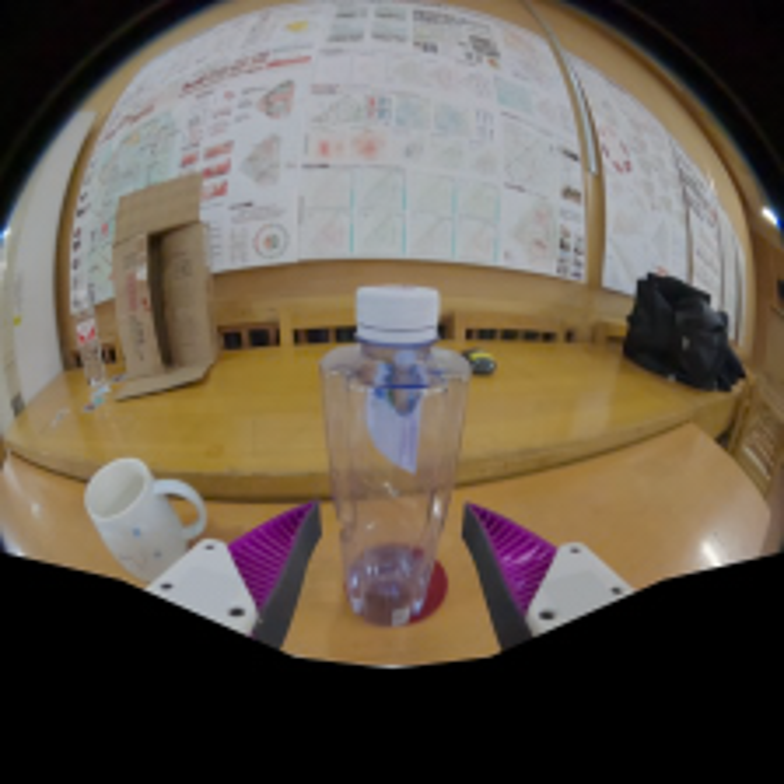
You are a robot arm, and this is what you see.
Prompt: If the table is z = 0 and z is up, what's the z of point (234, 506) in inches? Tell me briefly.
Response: Its height is 0.0 inches.

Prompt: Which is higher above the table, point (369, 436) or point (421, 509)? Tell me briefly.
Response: It's point (369, 436).

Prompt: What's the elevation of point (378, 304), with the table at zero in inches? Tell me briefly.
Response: It's 9.1 inches up.

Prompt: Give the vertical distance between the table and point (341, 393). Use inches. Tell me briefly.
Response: It's 7.9 inches up.

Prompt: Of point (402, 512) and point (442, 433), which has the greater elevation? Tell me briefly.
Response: It's point (442, 433).

